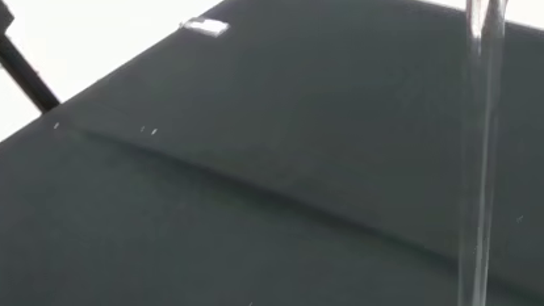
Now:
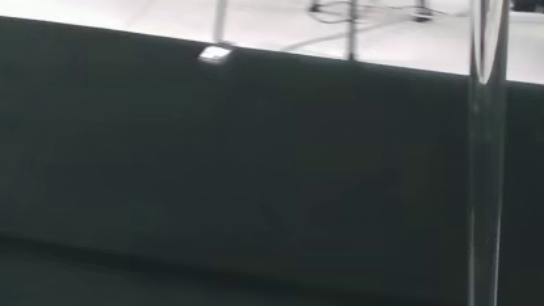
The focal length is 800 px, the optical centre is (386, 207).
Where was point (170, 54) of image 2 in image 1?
[522, 41]
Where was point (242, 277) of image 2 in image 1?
out of view
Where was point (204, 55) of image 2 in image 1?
out of view
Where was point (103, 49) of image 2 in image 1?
[452, 28]
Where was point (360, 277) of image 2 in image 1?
out of view
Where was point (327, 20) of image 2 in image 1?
out of view
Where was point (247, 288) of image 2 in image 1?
out of view
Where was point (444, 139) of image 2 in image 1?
out of view
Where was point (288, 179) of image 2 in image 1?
out of view
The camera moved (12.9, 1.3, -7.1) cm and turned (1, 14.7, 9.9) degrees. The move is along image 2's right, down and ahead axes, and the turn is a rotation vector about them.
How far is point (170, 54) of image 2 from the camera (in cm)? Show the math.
In image 1: (522, 41)
Lens distortion: small
Corrected for the turn = (522, 41) rotated by (-1, -14.7, -9.9) degrees = (287, 53)
Disparity in x = 287 - 170 = 117 px
Pixels from centre = 287 - 386 = -99 px
Depth = (focal length * move right - pixels from centre * move ahead) / disparity = (800 * 12.9 - (-99) * (-7.1)) / 117 = (10320 - 702.9) / 117 = 9617.1 / 117 = 82.2 cm
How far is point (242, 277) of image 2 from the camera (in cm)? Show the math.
In image 1: out of view, so can't triangulate
Depth by eye ~ 58.6 cm
